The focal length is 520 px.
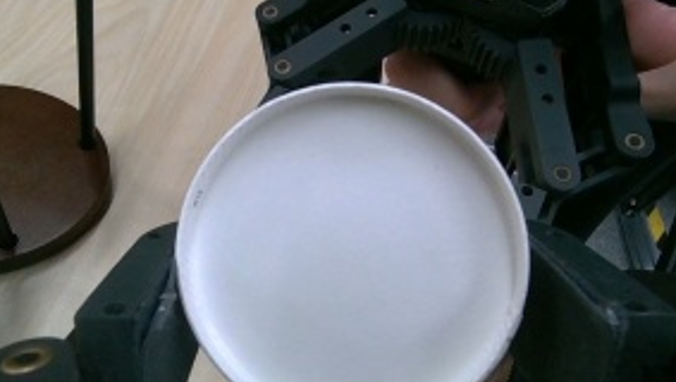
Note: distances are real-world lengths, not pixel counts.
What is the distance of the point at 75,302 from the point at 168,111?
128 millimetres

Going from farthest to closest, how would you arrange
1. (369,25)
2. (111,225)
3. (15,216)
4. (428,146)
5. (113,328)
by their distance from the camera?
(111,225) > (15,216) > (369,25) > (428,146) > (113,328)

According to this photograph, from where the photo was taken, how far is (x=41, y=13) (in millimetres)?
317

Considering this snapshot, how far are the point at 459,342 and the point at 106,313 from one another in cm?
5.3

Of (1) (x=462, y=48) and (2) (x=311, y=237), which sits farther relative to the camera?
(1) (x=462, y=48)

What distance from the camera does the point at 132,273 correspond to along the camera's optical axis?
0.255ft

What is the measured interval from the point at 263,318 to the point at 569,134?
0.109m

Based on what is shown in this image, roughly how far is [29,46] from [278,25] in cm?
20.5

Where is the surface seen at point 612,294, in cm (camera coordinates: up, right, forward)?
(-1.4, 3.8, 7.3)

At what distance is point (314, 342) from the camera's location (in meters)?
0.081

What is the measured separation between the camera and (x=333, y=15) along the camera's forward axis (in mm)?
180

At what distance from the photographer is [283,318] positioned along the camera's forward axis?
82 mm

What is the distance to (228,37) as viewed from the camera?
1.177ft

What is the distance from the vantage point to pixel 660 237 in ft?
4.617

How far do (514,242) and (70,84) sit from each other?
0.917 feet

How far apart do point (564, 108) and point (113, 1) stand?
307 millimetres

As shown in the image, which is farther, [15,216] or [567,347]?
[15,216]

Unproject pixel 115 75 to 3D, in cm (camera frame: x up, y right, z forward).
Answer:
(6.9, -13.2, 30.2)

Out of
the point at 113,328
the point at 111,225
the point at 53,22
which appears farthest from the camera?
the point at 53,22

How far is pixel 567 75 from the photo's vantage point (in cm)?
17.0

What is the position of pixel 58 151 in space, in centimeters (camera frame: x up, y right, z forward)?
(1.9, -13.5, 24.3)

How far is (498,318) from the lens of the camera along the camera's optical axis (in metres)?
0.083

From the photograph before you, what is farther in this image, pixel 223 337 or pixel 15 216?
pixel 15 216
